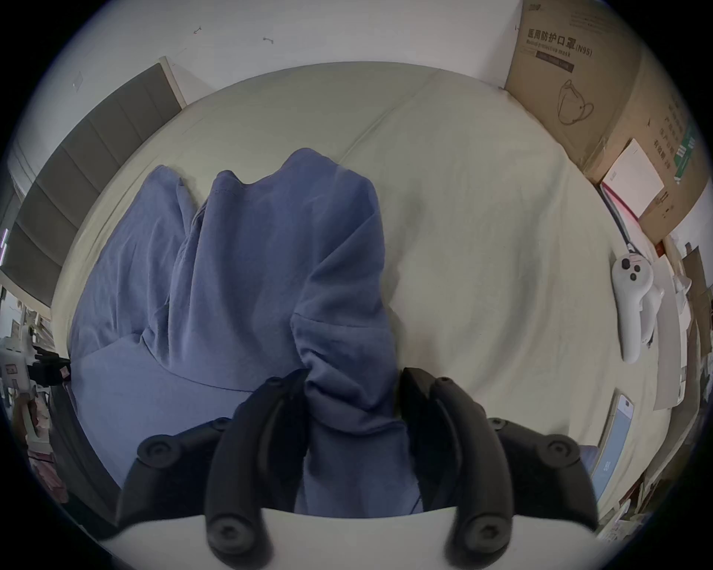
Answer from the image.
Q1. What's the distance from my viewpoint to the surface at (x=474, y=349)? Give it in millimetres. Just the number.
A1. 104

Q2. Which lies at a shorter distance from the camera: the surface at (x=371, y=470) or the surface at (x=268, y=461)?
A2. surface at (x=268, y=461)

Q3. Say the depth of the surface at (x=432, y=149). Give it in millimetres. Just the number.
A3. 177

